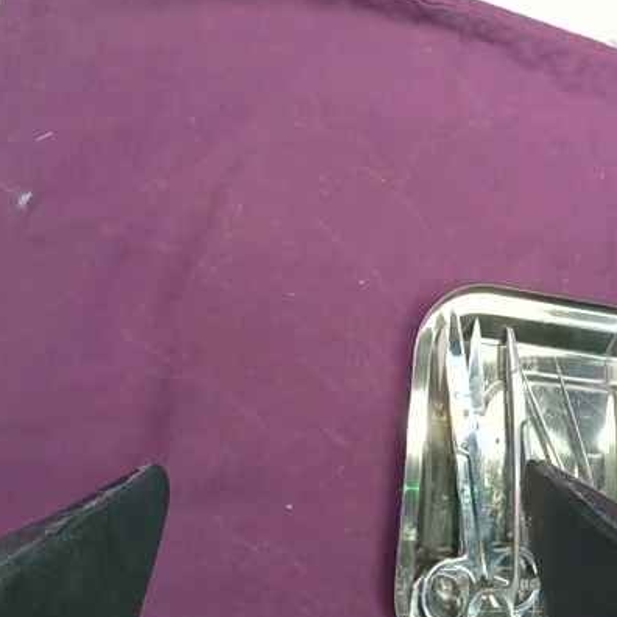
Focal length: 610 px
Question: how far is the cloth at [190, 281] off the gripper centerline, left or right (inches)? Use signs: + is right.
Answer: -2.6

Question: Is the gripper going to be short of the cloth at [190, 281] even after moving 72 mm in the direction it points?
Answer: yes

